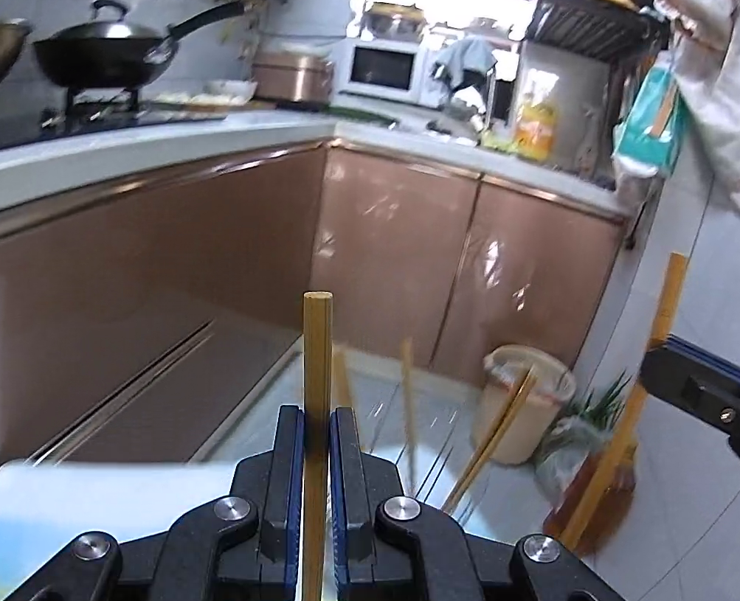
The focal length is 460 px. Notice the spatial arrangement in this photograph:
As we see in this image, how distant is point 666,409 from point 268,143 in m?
1.086

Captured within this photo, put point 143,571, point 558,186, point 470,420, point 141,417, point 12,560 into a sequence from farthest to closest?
point 470,420 → point 558,186 → point 141,417 → point 12,560 → point 143,571

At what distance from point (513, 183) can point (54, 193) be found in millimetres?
1105

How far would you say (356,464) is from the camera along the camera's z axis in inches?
3.76

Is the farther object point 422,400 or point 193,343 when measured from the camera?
point 422,400

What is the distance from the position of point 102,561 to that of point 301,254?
50.33 inches

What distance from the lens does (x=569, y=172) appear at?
1408 mm

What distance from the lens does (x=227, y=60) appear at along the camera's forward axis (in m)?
1.512

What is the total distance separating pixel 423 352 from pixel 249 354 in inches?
23.05

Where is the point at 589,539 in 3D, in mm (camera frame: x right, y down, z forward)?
(581, 602, 953)

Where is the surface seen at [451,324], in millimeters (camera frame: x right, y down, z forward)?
(253, 73, 1400)

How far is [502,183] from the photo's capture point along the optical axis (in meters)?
1.201

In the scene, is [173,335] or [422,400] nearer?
[173,335]

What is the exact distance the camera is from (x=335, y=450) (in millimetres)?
103

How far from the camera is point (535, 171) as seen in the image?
1161 mm

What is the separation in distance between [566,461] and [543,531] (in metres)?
0.203

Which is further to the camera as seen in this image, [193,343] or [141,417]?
[193,343]

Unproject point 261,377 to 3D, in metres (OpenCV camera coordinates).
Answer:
(-0.308, 0.223, 1.265)

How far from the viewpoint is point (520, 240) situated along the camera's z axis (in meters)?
1.248

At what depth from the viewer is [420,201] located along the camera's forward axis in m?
1.278

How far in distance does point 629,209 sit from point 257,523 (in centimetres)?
130.8

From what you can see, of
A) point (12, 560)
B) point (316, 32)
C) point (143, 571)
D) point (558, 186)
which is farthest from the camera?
point (316, 32)

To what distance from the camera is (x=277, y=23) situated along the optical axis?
1631mm
